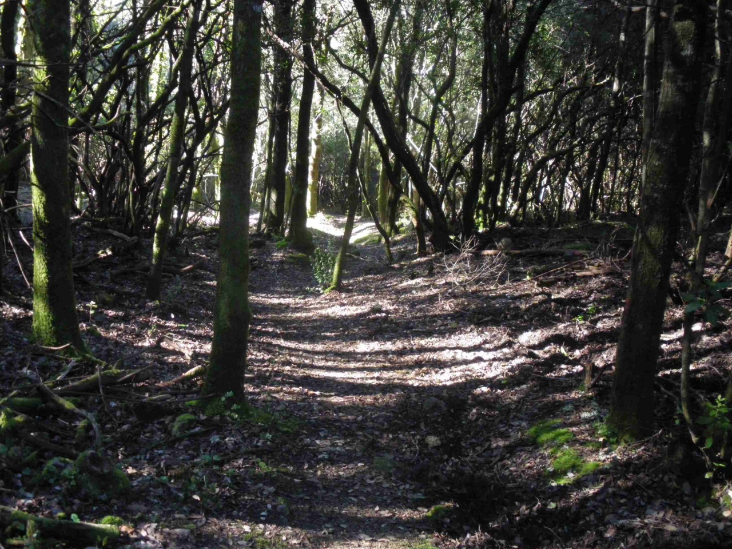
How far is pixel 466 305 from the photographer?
10062mm

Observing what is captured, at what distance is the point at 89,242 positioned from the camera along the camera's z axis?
12031 millimetres

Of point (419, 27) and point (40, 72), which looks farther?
point (419, 27)

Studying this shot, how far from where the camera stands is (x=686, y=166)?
15.4 feet

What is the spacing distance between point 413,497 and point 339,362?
3725mm

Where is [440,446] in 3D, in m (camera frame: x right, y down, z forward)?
(0.81, 1.88, 6.13)

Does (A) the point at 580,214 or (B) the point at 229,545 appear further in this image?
(A) the point at 580,214

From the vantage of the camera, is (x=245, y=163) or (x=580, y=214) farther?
(x=580, y=214)

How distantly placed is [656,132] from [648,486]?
2947mm

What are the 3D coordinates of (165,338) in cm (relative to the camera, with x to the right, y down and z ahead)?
(-295, 95, 828)

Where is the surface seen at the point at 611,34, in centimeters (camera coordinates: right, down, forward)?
(559, -547, 1283)

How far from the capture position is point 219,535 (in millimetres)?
4078

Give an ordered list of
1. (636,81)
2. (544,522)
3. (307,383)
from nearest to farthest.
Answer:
(544,522), (307,383), (636,81)

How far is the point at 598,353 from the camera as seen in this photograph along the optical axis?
6863 mm

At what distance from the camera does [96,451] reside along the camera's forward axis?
14.2 feet

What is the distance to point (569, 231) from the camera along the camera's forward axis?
498 inches

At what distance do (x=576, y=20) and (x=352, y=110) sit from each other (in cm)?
560

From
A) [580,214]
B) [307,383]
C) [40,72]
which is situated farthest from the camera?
[580,214]

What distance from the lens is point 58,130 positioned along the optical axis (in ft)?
18.9

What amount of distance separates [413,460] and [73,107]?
8857 mm

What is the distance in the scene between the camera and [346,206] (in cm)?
3669

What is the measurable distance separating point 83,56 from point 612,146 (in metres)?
13.2

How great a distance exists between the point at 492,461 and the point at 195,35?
7.76 meters
